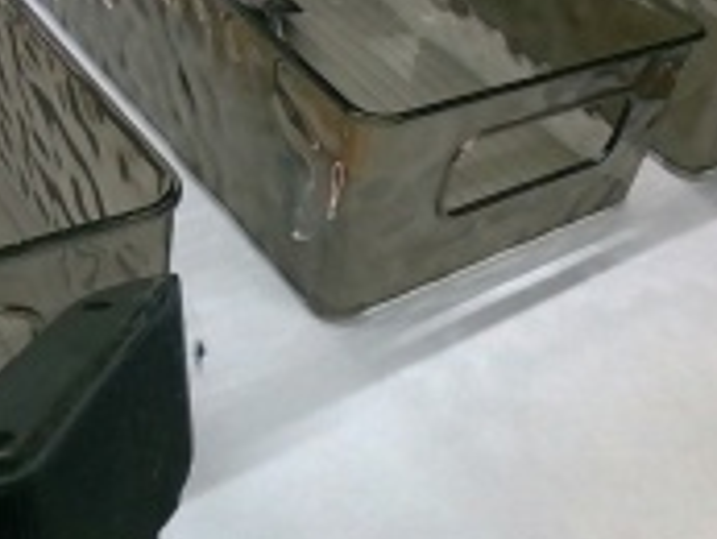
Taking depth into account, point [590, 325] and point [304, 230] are 0.102 metres apart.
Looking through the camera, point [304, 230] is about 0.269 metres away.
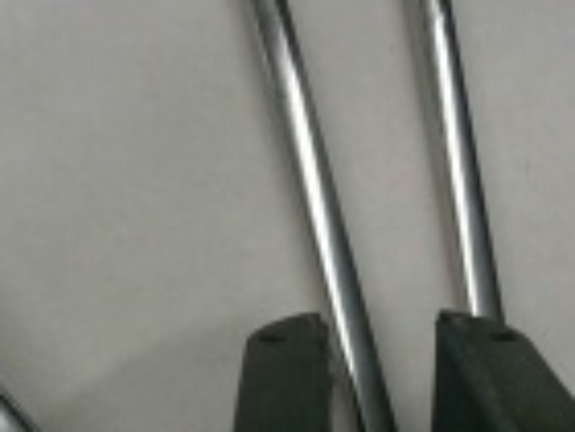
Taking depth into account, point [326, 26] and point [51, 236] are 0.050 metres apart.
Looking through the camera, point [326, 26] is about 0.134 metres away.
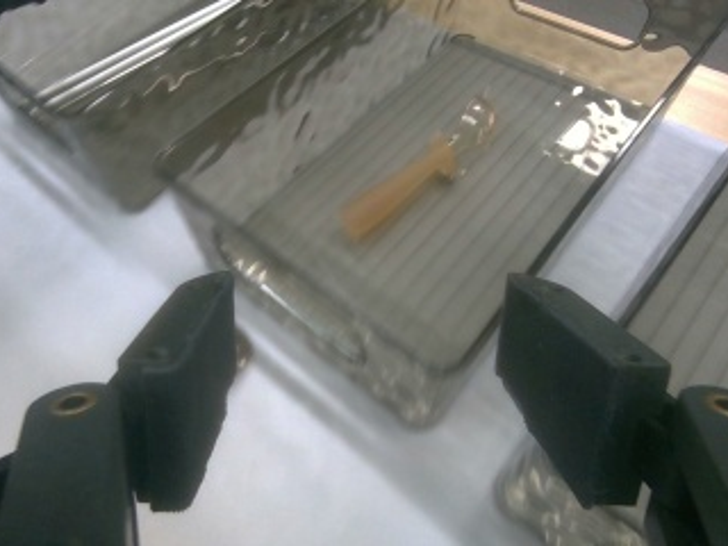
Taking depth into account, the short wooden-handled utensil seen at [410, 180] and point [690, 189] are 0.157 metres apart.
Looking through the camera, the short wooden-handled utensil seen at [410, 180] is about 0.290 metres away.
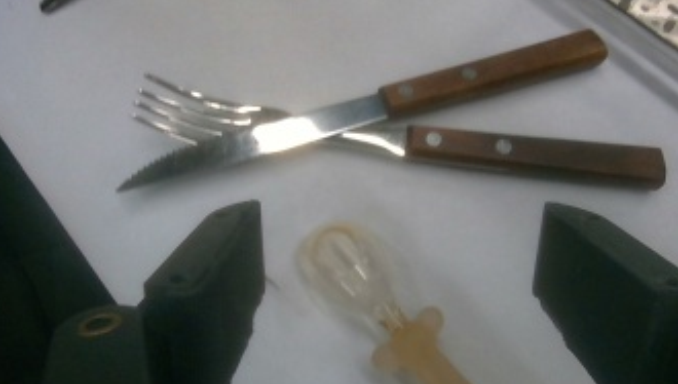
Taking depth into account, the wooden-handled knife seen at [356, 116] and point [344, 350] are 0.089 metres apart.
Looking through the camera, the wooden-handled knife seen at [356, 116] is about 0.180 metres away.
